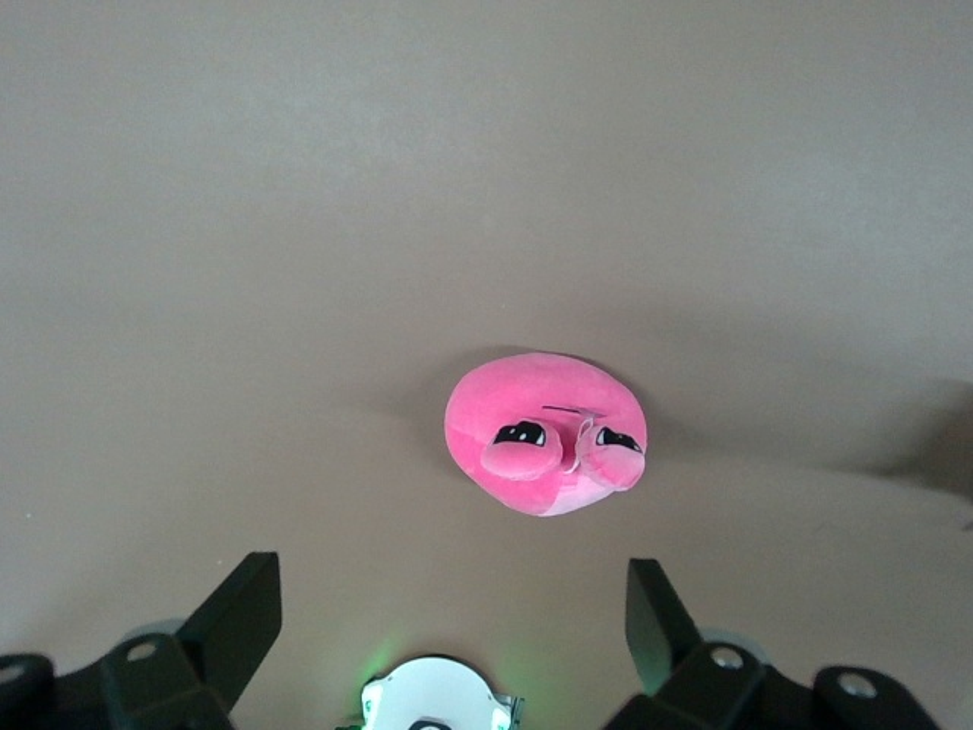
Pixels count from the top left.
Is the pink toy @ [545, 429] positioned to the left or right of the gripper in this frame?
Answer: right
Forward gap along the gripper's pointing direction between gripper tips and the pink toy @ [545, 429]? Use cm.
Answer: 29.2 cm
